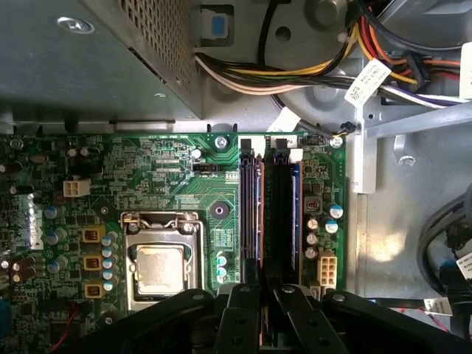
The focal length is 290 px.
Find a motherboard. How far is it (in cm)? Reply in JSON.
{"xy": [119, 221], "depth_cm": 18.8}
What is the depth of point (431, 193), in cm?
20.1
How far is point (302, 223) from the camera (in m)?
0.18
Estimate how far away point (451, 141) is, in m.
0.20
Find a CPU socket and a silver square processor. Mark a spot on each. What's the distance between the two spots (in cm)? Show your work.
CPU socket: pixel (163, 240), depth ≈ 18.5 cm
Silver square processor: pixel (159, 276), depth ≈ 18.7 cm
Difference in the image plane ≈ 2.4 cm
Depth difference = 18.7 - 18.5 = 0.2 cm
Straight-line distance = sqrt(difference in the image plane^2 + depth difference^2) = sqrt(2.4^2 + 0.2^2) = 2.4 cm
